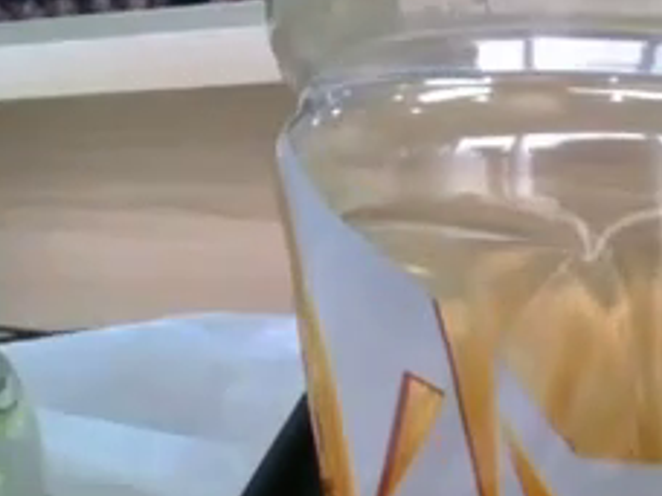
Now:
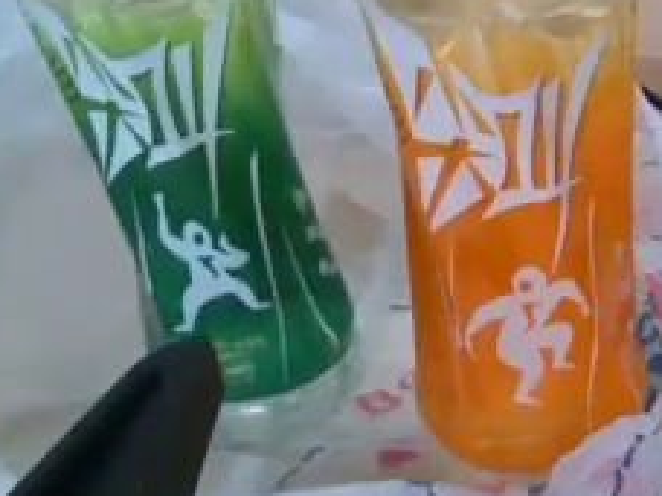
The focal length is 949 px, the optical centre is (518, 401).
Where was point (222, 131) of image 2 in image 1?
out of view
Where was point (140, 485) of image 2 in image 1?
on the gripper
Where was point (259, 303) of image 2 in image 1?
out of view
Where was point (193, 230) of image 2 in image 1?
out of view
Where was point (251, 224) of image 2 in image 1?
out of view
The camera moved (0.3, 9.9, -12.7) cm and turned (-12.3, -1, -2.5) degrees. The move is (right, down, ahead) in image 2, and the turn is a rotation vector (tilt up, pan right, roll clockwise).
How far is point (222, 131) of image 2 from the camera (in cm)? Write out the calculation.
Match in image 1: out of view, so can't triangulate
Estimated depth ≈ 25.8 cm
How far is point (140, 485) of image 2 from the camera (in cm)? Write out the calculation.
Match in image 1: it moves with the camera, so can't triangulate
Estimated depth ≈ 9.5 cm
